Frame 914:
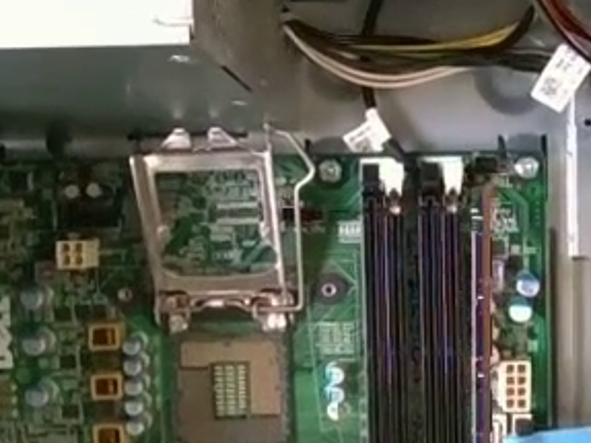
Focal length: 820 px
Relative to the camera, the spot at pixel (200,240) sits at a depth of 30.8 centimeters.
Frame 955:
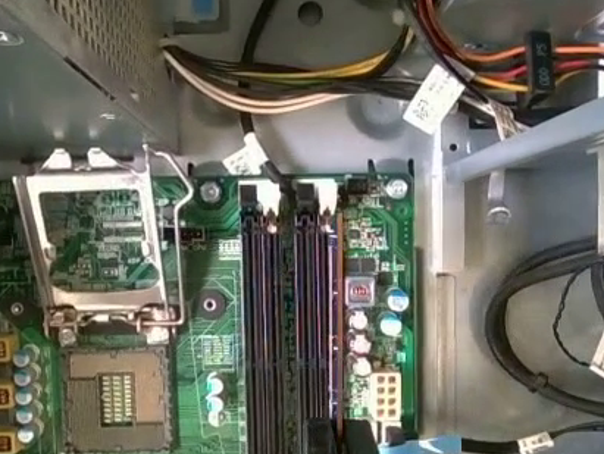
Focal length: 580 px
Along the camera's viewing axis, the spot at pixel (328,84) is 23.1 centimeters out.
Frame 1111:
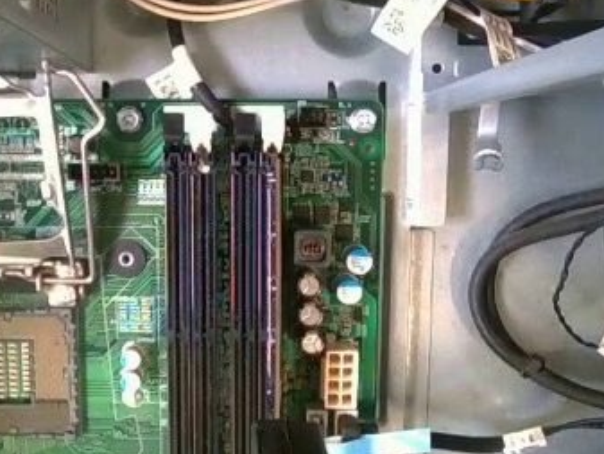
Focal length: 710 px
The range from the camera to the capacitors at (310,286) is 21.5 centimeters.
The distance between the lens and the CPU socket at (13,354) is 21.9 centimeters.
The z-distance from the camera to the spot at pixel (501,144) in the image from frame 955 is 17.4 centimeters.
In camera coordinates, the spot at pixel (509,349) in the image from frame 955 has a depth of 23.9 centimeters.
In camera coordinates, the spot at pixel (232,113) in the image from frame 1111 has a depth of 21.8 centimeters.
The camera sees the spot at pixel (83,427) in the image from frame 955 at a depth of 22.0 centimeters.
